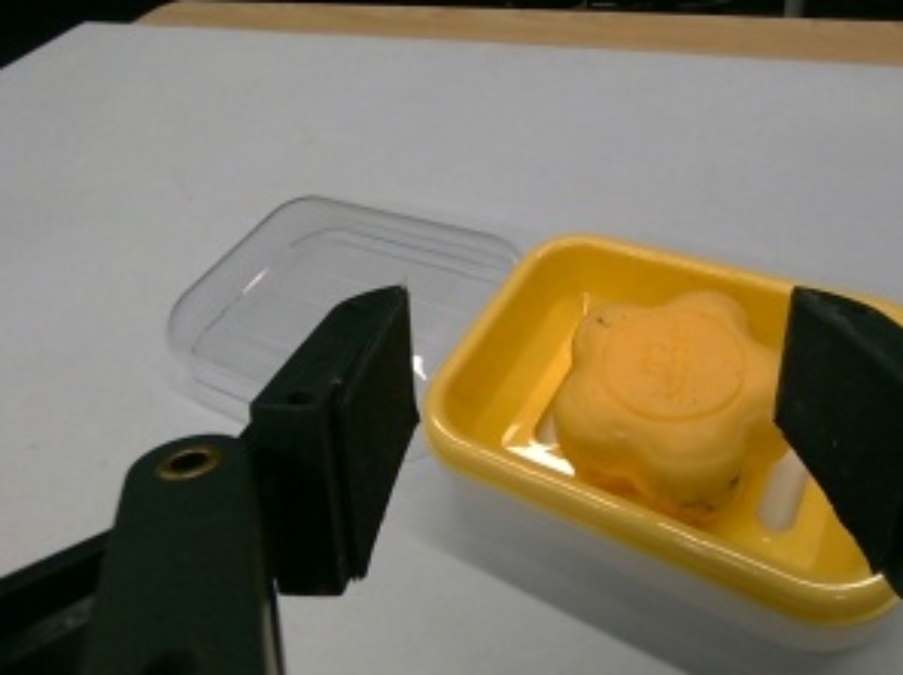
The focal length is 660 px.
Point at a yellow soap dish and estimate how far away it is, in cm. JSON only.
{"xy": [506, 332], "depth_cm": 21.1}
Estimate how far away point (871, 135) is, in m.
0.29
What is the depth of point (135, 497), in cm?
6.1
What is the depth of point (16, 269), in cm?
33.7
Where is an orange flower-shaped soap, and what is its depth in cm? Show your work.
Pixel: (664, 387)
Opposite edges: (572, 353), (753, 427)
Apparent size = √((753 − 572)² + (427 − 353)²) = 196 px
True size ≈ 5.1 cm
Depth = focal length × true size / apparent size = 660 × 5.1 / 196 = 17.2 cm
